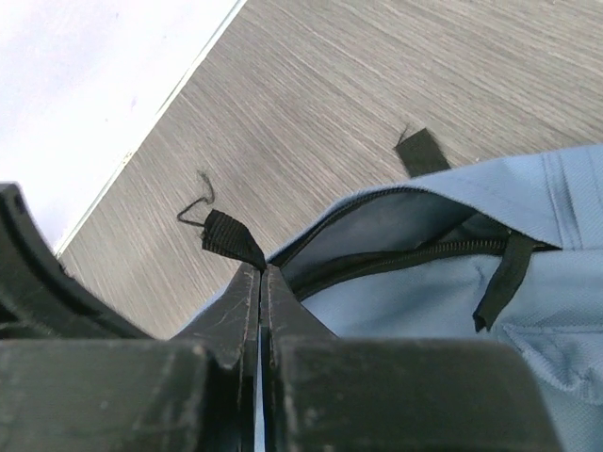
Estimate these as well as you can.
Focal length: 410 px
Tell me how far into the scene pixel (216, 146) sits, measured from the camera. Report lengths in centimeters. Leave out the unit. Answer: 37.5
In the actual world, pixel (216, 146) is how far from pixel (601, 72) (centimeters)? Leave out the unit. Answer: 28.2
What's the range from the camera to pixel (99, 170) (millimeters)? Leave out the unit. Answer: 461
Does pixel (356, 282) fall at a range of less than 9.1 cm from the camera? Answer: no
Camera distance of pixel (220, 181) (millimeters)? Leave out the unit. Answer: 363
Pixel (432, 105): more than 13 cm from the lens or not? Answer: yes
